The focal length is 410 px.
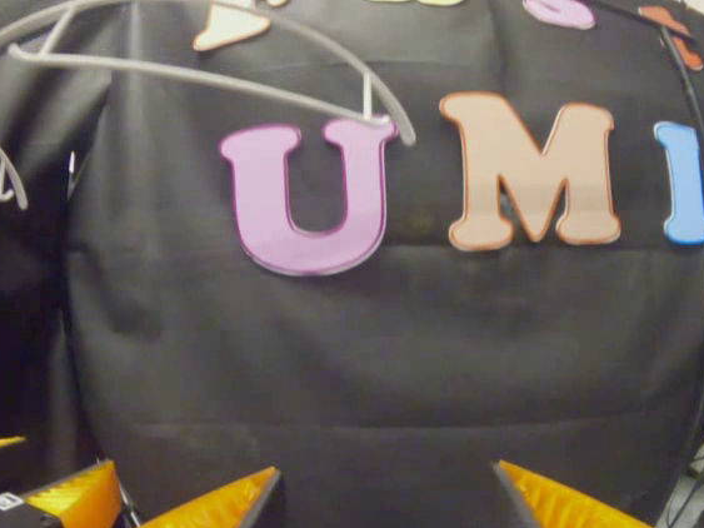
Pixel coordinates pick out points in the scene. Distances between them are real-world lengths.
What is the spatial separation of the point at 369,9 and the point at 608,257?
0.714 metres

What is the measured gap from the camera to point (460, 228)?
626 millimetres

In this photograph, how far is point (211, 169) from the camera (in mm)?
655

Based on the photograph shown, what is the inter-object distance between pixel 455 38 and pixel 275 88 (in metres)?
0.356

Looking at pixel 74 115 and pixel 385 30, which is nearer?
pixel 74 115

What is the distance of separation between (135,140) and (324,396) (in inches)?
24.18

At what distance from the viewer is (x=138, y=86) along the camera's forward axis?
61.7 cm

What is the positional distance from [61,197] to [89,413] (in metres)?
0.471

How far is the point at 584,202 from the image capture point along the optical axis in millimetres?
619

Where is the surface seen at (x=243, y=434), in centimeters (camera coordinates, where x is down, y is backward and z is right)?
(32.4, -60.7, -19.3)

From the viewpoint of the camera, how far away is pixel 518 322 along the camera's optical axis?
61.8 centimetres

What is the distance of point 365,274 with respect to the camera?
0.630 meters

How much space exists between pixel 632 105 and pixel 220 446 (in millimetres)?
1102

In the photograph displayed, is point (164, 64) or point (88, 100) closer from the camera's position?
point (88, 100)

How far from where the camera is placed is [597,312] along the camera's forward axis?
2.012 feet

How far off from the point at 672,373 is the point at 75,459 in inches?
47.99

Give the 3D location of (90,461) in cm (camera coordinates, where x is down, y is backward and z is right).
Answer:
(41.6, -57.6, -53.7)

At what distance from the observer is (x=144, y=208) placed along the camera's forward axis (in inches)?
25.23

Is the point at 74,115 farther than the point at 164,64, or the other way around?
the point at 164,64

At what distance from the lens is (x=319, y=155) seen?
647mm

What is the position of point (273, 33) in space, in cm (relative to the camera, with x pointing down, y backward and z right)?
(-51.9, -65.3, -16.3)
